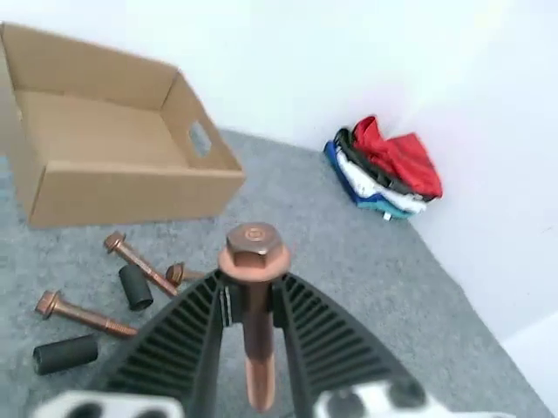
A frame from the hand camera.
The camera's distance to pixel x=311, y=189 is greater than its distance to the copper bolt @ x=255, y=262 by 50.3 centimeters.
Pixel x=217, y=305 lies at roughly 11.3 centimeters from the camera.
From the lens, pixel x=223, y=205 is about 42.5 centimeters away.
Seen from the camera, pixel x=41, y=254 lies at a depth of 29.8 centimeters.
